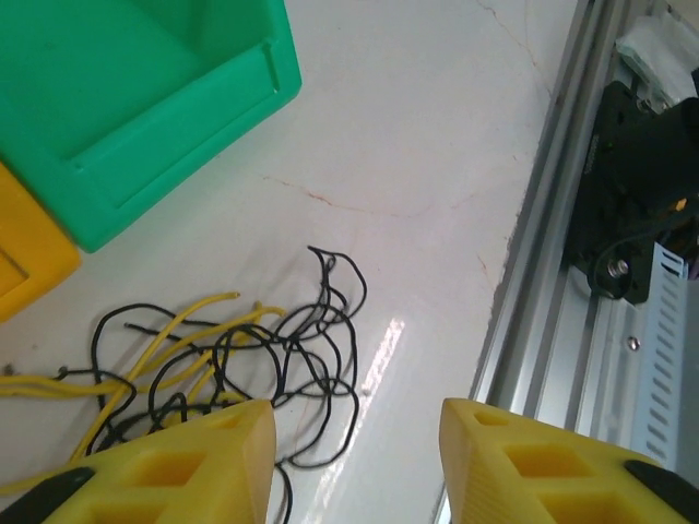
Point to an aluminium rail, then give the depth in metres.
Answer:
(546,274), 0.273 metres

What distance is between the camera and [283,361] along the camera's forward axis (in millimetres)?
189

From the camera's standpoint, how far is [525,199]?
0.941 ft

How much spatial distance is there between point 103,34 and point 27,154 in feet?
0.369

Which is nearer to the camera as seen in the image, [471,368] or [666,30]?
[471,368]

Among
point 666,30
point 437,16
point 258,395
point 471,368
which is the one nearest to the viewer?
point 258,395

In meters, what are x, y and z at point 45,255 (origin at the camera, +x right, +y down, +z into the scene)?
(-0.094, -0.002, 0.132)

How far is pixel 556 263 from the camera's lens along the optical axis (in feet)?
0.918

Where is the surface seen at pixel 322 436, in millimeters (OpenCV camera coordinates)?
(-12, 76, 186)

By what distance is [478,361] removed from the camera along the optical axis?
9.15 inches

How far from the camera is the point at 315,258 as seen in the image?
0.692ft

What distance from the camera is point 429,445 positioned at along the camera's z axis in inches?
8.08

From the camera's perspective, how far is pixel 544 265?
0.275 meters

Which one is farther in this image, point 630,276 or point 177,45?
point 630,276

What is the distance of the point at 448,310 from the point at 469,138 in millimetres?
121

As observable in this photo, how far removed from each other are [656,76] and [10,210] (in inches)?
19.49

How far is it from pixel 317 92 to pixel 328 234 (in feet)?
0.283

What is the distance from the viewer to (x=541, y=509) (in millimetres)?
54
